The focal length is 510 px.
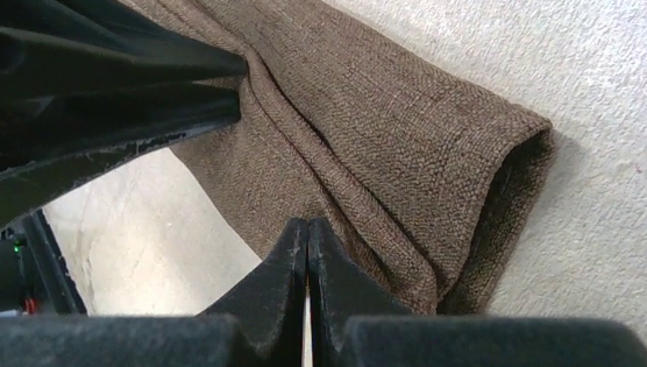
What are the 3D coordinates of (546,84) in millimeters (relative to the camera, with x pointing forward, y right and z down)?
(108, 48, -21)

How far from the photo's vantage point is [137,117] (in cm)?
14.8

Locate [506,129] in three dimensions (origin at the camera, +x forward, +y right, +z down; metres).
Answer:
(0.108, 0.039, -0.011)

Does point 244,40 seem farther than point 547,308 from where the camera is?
Yes

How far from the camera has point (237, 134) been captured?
175mm

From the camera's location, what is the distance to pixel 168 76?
14.5cm

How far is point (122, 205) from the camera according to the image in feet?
0.971

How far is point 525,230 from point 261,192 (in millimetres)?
85

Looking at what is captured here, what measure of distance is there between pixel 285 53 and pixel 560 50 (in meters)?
0.081

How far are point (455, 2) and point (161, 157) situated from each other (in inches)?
6.87

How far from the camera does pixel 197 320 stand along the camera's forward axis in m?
0.034

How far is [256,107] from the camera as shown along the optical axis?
166 mm

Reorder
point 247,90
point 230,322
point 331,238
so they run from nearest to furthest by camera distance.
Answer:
1. point 230,322
2. point 331,238
3. point 247,90

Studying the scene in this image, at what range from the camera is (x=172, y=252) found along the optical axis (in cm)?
24.9

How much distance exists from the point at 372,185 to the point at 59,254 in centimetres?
35.1

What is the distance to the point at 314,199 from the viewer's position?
14.9cm

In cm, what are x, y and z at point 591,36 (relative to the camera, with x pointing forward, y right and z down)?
(10.1, 5.4, -2.9)

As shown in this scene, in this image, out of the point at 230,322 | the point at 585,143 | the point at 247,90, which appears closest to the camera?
the point at 230,322

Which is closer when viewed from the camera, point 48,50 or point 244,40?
point 48,50

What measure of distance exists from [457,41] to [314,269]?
0.066 m

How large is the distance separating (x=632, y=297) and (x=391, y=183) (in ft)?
0.190

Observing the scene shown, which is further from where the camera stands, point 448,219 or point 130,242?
point 130,242

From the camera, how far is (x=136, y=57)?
0.457ft
